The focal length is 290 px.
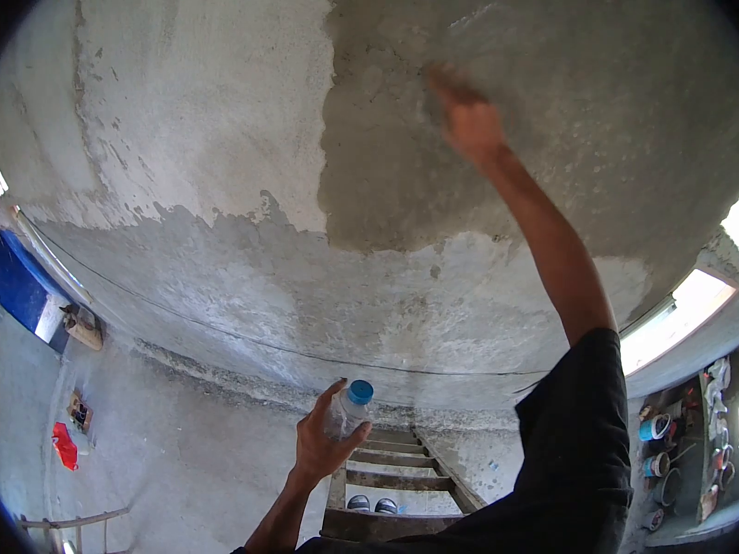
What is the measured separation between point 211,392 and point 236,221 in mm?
2182

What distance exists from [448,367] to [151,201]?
1.322 metres

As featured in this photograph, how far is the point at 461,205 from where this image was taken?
20.32 inches

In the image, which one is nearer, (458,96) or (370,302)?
(458,96)

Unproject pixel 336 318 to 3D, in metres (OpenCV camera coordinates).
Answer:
(-0.115, 0.142, 0.976)

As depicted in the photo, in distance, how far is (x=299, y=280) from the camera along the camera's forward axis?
2.666 feet

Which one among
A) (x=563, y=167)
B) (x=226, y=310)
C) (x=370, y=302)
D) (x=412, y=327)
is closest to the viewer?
(x=563, y=167)

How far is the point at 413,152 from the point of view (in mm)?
437

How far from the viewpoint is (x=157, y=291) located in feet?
3.699

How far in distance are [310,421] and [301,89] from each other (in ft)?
1.620

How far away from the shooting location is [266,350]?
1422mm

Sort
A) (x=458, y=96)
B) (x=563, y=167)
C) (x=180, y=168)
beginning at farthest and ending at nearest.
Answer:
1. (x=180, y=168)
2. (x=563, y=167)
3. (x=458, y=96)

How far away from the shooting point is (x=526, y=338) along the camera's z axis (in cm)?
93.8

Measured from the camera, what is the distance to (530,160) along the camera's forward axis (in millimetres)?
401

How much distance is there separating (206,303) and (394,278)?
857mm

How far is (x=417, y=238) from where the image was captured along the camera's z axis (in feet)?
2.016

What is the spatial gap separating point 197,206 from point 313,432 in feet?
1.938

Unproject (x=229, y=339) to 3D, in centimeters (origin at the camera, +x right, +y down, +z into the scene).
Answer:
(-77.7, 34.7, 141.4)

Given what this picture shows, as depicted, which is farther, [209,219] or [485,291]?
[485,291]

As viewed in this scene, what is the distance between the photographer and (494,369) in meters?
1.204

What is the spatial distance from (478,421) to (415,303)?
1.927 m

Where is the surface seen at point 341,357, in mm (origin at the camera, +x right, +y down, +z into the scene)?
(-129, 374, 1291)

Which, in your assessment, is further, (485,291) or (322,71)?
(485,291)
